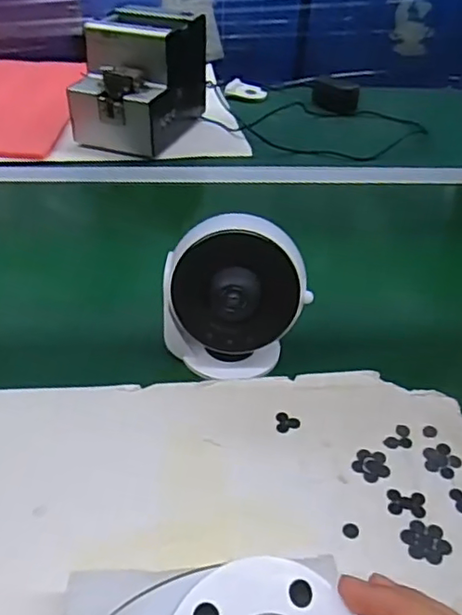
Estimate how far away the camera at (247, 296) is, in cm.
46.6
